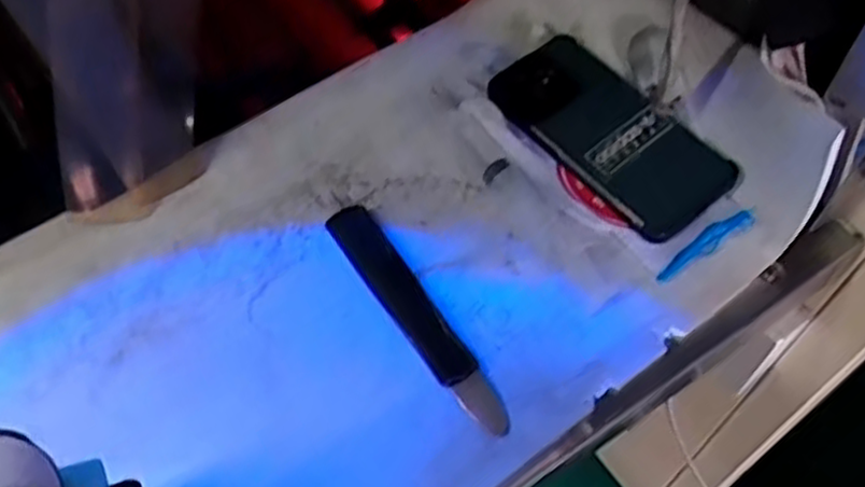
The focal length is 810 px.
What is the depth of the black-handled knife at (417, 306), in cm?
47.4
